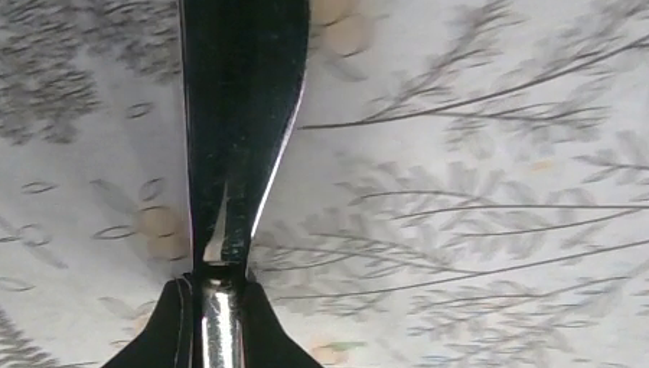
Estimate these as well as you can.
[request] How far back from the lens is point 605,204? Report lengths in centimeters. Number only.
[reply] 13.1
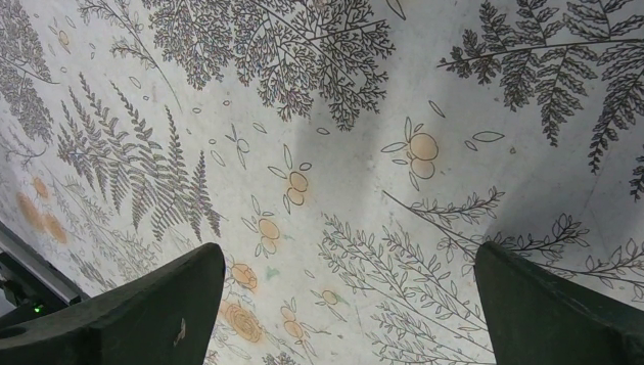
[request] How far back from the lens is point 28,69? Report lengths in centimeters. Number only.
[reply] 28.8
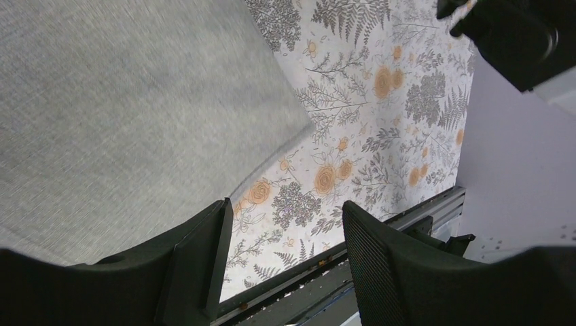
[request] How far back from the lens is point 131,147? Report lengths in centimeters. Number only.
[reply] 22.5
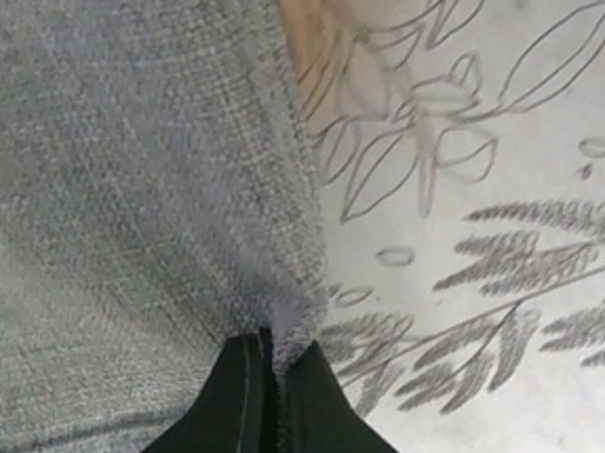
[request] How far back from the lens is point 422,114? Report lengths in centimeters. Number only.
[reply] 13.4
